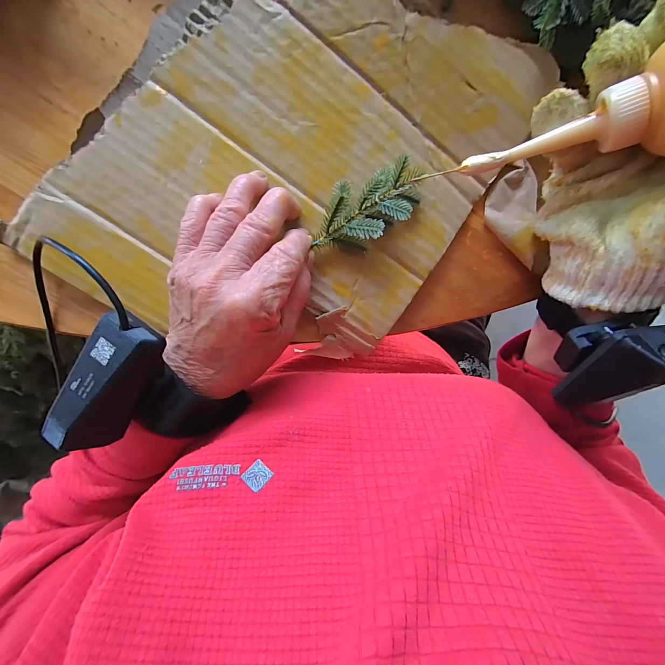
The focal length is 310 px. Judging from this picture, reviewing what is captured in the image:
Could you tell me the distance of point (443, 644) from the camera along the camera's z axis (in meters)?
0.110

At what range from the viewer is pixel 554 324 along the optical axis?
22.0cm

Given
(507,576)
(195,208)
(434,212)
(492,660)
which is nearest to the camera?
(492,660)

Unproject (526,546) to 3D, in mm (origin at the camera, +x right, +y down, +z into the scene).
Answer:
(93, 103, 148)

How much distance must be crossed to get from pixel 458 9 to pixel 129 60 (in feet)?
0.700

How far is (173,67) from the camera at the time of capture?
18.7 cm

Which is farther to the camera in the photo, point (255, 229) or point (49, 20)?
point (49, 20)

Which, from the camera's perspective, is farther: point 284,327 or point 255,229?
point 284,327

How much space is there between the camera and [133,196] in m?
0.195

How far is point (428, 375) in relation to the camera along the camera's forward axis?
0.233 m

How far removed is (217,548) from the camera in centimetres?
13.7

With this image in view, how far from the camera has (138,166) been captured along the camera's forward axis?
191 millimetres

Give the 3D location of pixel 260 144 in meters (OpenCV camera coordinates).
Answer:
(-0.046, -0.121, 0.198)

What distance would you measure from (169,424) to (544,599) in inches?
8.08

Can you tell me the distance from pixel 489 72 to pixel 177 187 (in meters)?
0.213

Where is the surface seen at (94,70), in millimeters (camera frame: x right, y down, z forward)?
(-147, -162, 190)

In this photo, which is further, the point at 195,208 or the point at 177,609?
the point at 195,208

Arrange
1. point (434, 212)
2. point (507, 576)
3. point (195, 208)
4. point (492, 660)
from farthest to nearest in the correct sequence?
point (434, 212) → point (195, 208) → point (507, 576) → point (492, 660)

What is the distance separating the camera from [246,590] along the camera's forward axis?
4.97 inches

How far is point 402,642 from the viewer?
4.23 inches

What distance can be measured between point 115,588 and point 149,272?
0.166 meters

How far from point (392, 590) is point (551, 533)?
9.4 cm

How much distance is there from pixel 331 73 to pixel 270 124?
1.92 inches
